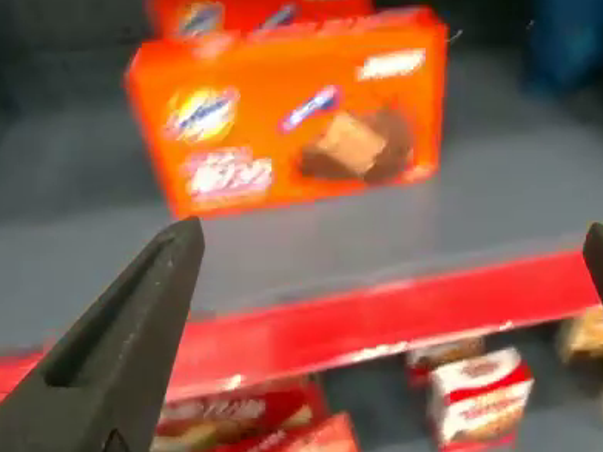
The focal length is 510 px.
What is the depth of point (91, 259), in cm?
31.5
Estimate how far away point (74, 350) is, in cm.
8.0
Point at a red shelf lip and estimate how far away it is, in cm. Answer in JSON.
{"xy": [296, 338], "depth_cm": 28.5}
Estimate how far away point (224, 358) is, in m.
0.279
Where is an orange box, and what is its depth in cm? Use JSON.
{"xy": [290, 113], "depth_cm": 30.1}
